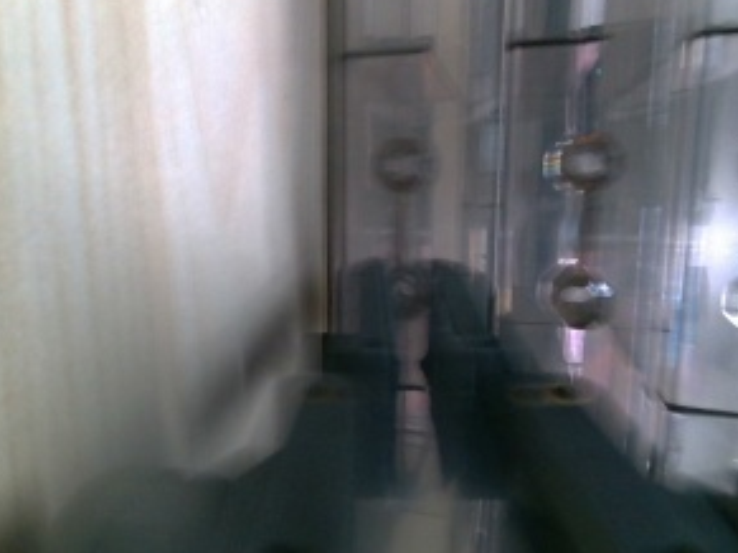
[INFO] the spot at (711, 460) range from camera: 9 cm
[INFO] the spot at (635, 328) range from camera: 9 cm
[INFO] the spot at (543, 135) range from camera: 9 cm
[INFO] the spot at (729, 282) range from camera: 8 cm
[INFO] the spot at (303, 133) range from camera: 8 cm
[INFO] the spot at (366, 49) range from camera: 9 cm
